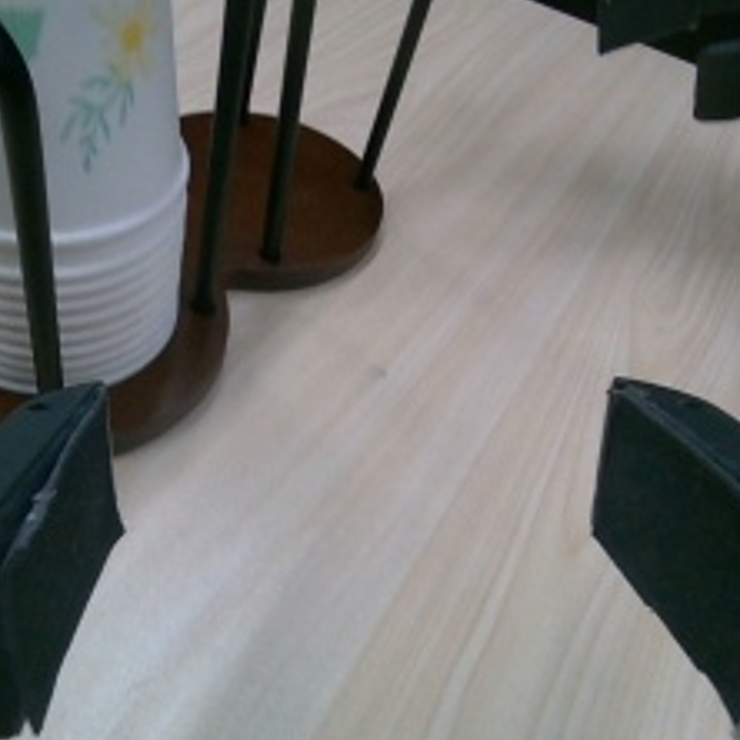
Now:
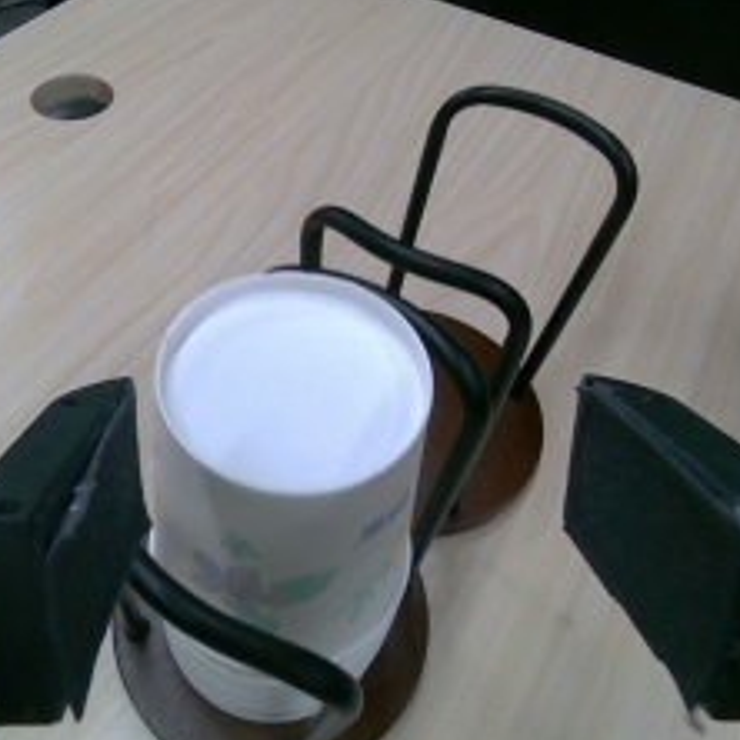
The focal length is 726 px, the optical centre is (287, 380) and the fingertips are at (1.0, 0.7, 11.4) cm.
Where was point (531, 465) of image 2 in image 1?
[364, 237]
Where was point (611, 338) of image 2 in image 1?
[465, 177]
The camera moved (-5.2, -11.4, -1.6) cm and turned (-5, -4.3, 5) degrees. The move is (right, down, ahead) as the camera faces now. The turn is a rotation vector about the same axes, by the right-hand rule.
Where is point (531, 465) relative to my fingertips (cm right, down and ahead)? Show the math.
Same point in image 1: (364, 237)
Lens distortion: small
Without the rotation = (364, 237) rotated by (5, 4.3, -5) degrees = (406, 159)
Disparity in y = 159 - 465 = -306 px
Pixels from centre = 159 - 380 = -221 px
Depth = (focal length * move down - pixels from centre * move ahead) / disparity = (726 * (-11.4) - (-221) * (-1.6)) / (-306) = (-8276.4 - 353.6) / (-306) = -8630 / (-306) = 28.2 cm
Right of the camera = (x - centre x) * depth / focal length = (531 - 287) * 28.2 / 726 = 9.5 cm
Down from the camera = (y - centre y) * depth / focal length = (465 - 380) * 28.2 / 726 = 3.3 cm
Offset = (right, down, depth) - fingertips = (9.5, 3.3, 28.2) - (1.0, 0.7, 11.4) = (8.5, 2.6, 16.8) cm
Between the fingers? no
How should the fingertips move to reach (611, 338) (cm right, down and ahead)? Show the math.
Same point in image 1: (465, 177)
Lens distortion: small
Without the rotation = (465, 177) rotated by (5, 4.3, -5) degrees = (508, 84)
Disparity in y = 84 - 338 = -254 px
Pixels from centre = 84 - 380 = -296 px
Depth = (focal length * move down - pixels from centre * move ahead) / disparity = (726 * (-11.4) - (-296) * (-1.6)) / (-254) = (-8276.4 - 473.6) / (-254) = -8750 / (-254) = 34.4 cm
Right of the camera = (x - centre x) * depth / focal length = (611 - 287) * 34.4 / 726 = 15.4 cm
Down from the camera = (y - centre y) * depth / focal length = (338 - 380) * 34.4 / 726 = -2.0 cm
Offset = (right, down, depth) - fingertips = (15.4, -2.0, 34.4) - (1.0, 0.7, 11.4) = (14.4, -2.7, 23.0) cm
Between the fingers? no
